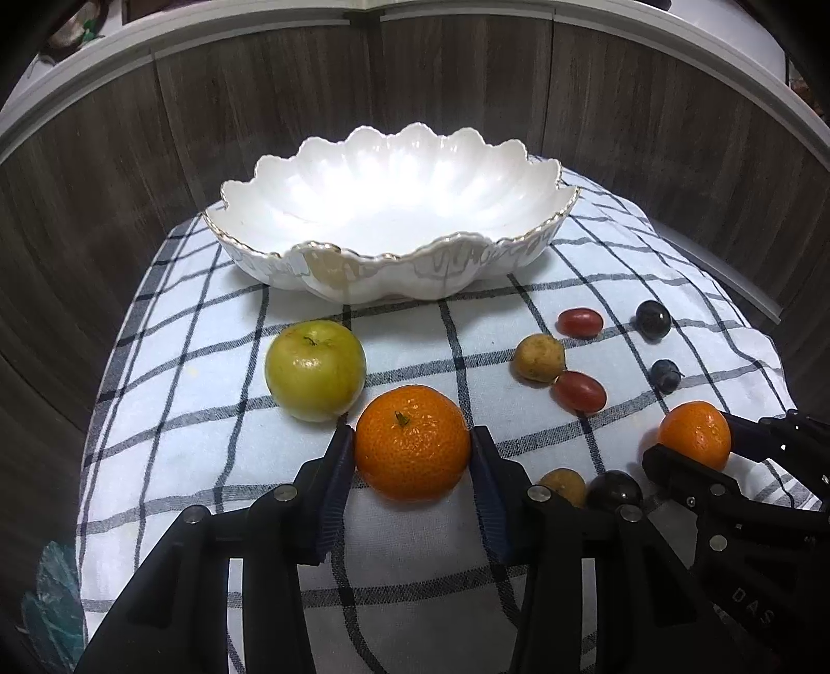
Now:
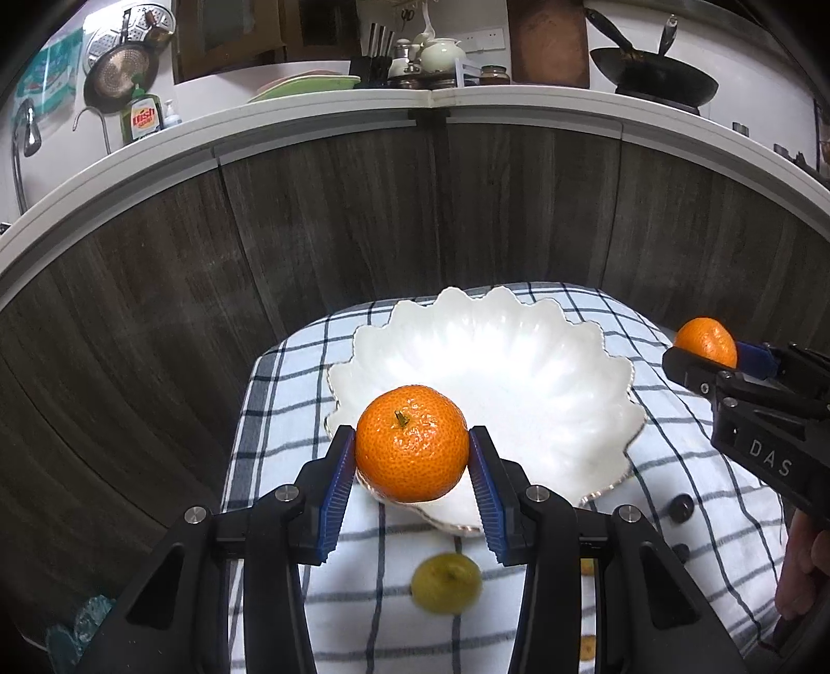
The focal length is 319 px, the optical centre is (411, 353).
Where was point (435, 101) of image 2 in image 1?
[369, 4]
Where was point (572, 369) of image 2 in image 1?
[497, 181]
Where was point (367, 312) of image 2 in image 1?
hidden
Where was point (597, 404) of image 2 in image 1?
[525, 207]
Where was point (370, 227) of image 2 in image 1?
[299, 111]
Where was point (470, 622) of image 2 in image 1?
hidden
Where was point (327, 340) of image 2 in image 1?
hidden
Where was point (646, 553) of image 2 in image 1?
on the gripper
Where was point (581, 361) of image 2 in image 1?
[505, 176]
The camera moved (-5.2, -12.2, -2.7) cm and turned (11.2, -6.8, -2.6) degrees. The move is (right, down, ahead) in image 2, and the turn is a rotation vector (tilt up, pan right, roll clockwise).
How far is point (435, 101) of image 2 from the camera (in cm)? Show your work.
Same point in image 1: (369, 4)
Lens distortion: too large to triangulate
Depth ≈ 48.2 cm
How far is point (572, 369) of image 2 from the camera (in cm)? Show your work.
Same point in image 1: (497, 181)
Lens distortion: too large to triangulate
Depth ≈ 31.5 cm
